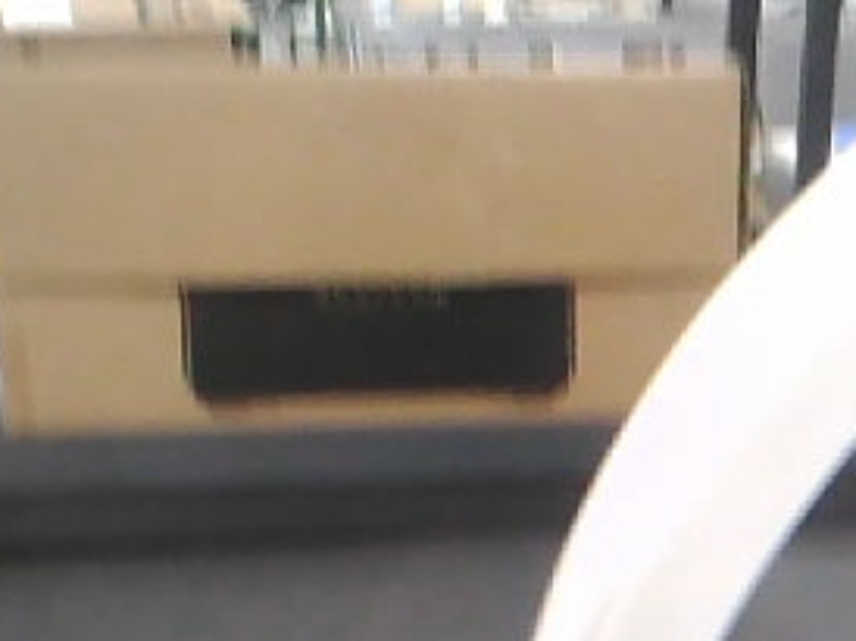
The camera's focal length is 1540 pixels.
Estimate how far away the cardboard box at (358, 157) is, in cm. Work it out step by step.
True size ~ 12.5 cm
Edge pixels: (357, 71), (361, 278)
Size in pixels = sqrt((361 - 357)**2 + (278 - 71)**2) = 207 px
Depth = focal length * true size / size in pixels = 1540 * 12.5 / 207 = 93.0 cm
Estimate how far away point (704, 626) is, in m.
0.09
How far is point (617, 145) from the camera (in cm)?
96.6
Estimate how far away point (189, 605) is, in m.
0.90
